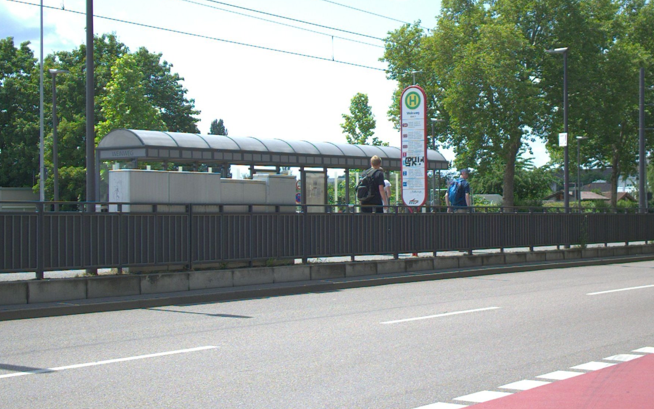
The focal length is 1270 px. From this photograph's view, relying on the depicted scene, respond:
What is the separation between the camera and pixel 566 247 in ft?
93.0

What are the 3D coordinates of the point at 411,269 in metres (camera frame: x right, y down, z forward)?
(1.50, 1.13, 22.44)

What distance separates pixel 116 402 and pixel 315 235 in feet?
36.9

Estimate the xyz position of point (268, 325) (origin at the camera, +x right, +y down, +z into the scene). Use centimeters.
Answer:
(-67, 136, 1440)

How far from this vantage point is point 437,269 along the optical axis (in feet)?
75.6

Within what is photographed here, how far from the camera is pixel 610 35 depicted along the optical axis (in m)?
79.9

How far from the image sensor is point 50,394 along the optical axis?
9.30 m

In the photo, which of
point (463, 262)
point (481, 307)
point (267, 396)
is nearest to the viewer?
point (267, 396)

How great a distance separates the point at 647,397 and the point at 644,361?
2.09m

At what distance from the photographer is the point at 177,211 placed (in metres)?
17.6

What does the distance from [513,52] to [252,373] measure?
6888cm

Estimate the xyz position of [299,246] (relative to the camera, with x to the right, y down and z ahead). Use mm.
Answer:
(-432, 655, 20013)

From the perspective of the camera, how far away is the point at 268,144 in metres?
37.7

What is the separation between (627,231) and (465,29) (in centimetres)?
4985

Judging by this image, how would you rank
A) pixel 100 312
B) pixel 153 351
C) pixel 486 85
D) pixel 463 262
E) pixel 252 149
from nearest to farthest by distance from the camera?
pixel 153 351, pixel 100 312, pixel 463 262, pixel 252 149, pixel 486 85

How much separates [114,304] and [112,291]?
2.09ft

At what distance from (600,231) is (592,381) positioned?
791 inches

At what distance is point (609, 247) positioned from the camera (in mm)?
30004

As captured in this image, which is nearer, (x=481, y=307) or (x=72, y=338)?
(x=72, y=338)

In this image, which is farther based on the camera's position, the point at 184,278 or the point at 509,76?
the point at 509,76

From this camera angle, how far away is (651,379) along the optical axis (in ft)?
34.5

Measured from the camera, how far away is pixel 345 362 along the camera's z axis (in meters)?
11.2

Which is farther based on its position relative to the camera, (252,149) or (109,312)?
(252,149)
